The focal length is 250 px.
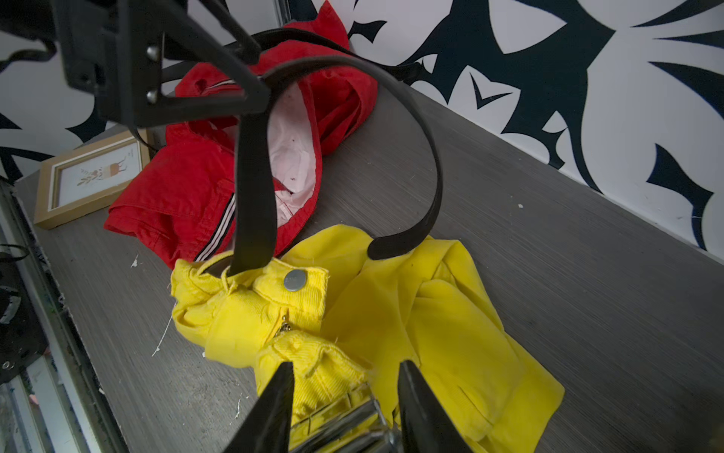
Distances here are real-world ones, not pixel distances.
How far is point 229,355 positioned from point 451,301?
239 millimetres

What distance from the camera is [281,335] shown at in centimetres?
19.1

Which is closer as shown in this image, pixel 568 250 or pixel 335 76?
pixel 568 250

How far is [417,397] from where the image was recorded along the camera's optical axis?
69 millimetres

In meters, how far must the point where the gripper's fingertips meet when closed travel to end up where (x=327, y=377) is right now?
0.092

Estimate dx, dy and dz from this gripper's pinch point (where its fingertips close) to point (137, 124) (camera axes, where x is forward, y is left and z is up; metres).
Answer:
(0.047, 0.119, 0.105)

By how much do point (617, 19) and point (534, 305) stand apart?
0.348m

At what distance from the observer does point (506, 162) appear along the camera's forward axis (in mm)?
455

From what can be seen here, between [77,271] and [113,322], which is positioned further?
[77,271]

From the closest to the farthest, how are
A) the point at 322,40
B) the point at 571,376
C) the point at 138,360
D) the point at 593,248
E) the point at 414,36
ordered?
the point at 571,376 → the point at 138,360 → the point at 593,248 → the point at 414,36 → the point at 322,40

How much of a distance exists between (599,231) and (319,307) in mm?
450

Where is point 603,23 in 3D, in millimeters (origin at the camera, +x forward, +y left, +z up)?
(322, -324, 242)

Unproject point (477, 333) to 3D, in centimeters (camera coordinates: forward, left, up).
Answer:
(27.8, -14.1, -10.8)

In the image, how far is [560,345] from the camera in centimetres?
31.9

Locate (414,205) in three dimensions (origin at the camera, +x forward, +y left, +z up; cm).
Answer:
(42.3, -11.0, 3.5)

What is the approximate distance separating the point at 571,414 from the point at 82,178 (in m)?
0.811

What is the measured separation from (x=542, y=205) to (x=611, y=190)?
11.8 cm

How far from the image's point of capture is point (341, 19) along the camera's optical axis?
60.4cm

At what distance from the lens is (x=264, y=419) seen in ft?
0.211

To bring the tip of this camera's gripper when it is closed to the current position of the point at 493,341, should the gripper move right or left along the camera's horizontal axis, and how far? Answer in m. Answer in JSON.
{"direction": "right", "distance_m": 0.156}

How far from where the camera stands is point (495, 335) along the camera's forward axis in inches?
10.94

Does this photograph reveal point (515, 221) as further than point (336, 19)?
No

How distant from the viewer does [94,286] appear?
38.8 cm

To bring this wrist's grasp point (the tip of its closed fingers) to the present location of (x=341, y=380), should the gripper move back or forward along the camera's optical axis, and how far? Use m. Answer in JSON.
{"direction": "forward", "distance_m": 0.079}

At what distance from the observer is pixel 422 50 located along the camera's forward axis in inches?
19.94

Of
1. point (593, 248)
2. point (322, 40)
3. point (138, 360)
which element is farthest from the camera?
point (322, 40)

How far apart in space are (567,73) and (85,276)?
2.595ft
